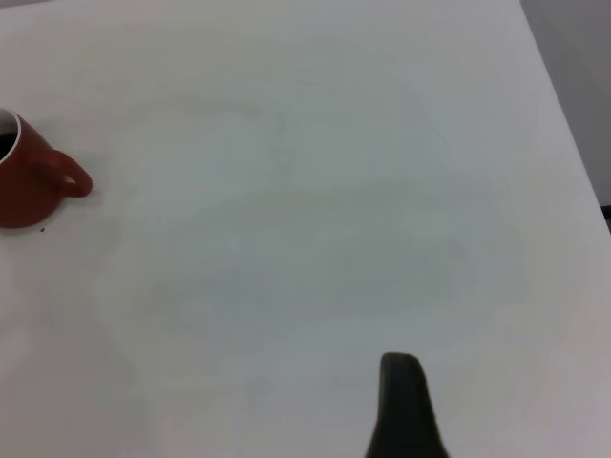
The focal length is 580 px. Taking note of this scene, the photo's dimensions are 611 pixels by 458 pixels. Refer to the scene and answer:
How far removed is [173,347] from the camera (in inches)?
19.59

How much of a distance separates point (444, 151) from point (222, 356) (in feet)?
0.97

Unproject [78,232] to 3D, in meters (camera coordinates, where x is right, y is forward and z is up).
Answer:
(-0.211, 0.558, 0.002)

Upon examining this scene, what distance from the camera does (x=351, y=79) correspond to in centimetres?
63.4

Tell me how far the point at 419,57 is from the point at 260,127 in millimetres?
196

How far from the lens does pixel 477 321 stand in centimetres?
49.5

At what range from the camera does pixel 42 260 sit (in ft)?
1.79

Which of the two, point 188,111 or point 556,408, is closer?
point 556,408

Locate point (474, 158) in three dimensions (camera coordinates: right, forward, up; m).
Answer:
(0.172, 0.576, 0.074)

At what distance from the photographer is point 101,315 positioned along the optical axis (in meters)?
0.52

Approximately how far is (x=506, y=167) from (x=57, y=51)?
0.51 meters

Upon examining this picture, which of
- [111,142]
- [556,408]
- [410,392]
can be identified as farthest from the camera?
[111,142]

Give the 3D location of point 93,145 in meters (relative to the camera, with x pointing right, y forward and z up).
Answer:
(-0.215, 0.607, 0.092)

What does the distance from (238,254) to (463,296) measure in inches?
8.07

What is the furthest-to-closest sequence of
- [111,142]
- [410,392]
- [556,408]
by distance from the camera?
[111,142] → [556,408] → [410,392]

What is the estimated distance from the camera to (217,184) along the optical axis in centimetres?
57.6

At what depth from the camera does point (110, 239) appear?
552 mm

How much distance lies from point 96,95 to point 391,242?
361mm

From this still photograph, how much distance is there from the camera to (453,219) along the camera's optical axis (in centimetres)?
54.3

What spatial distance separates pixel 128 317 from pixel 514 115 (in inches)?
16.78

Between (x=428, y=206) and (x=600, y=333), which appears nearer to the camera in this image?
(x=600, y=333)

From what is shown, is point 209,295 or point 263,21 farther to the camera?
point 263,21

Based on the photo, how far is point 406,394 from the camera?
0.11m
